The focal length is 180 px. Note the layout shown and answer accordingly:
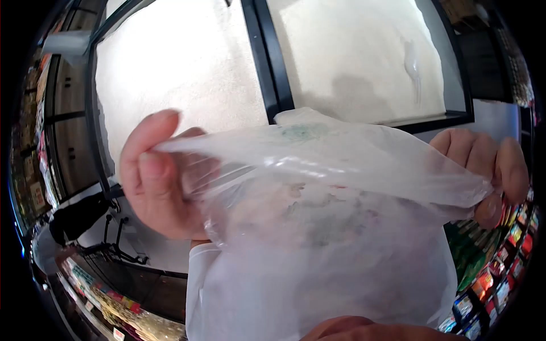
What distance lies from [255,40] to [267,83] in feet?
0.381

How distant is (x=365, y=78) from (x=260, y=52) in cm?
35.0

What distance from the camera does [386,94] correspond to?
18.77 inches

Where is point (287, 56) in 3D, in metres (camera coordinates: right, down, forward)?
(0.026, -0.340, 0.469)

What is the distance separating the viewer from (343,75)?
47.1 centimetres

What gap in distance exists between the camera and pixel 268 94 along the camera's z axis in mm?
368

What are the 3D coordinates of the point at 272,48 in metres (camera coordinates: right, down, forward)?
(-0.013, -0.268, 0.334)

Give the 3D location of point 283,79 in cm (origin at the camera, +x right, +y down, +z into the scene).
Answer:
(1.1, -19.3, 35.8)

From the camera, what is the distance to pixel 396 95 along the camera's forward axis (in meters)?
0.476

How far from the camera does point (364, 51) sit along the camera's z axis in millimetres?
456

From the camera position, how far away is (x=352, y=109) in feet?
1.628

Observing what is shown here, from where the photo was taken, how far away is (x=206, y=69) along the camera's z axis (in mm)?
450

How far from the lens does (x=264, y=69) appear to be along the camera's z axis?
34.9 cm

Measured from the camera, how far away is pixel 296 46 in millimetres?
456
